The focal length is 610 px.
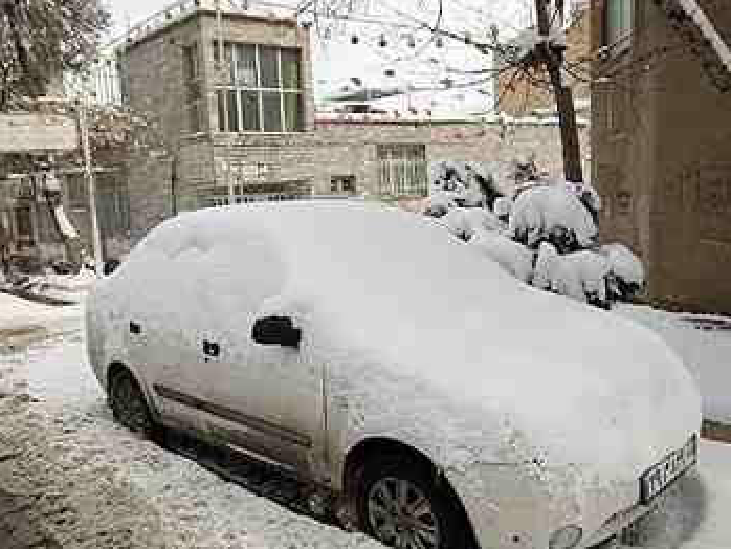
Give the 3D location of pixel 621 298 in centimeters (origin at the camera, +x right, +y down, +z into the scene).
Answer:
(221, 20, 537)

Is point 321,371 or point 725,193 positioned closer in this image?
point 321,371

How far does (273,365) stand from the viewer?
3346 millimetres

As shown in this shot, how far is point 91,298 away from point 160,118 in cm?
1388

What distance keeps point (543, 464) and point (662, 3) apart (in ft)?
12.2

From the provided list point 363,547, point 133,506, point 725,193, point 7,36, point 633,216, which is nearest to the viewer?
point 363,547

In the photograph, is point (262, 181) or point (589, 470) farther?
point (262, 181)

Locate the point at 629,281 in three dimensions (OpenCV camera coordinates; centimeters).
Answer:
(221, 6, 521)

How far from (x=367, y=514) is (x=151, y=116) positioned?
17.1m

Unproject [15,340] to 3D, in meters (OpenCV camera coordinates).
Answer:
(-5.19, 0.97, 8.93)

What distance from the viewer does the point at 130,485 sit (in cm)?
385

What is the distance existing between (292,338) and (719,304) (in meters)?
6.60

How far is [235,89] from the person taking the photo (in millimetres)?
16489

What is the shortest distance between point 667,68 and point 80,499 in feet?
26.4

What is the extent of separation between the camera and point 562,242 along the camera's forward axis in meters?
5.44

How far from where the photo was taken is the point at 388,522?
2974 mm

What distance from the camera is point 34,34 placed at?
15583 millimetres

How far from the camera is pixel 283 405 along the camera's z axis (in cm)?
332

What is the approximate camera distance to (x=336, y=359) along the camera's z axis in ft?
10.0

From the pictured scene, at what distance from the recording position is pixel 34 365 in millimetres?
7242

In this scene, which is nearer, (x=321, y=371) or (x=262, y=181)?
(x=321, y=371)

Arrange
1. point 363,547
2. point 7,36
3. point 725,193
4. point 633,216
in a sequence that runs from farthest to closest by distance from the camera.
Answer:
point 7,36 → point 633,216 → point 725,193 → point 363,547

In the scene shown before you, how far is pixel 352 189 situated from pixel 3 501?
621 inches
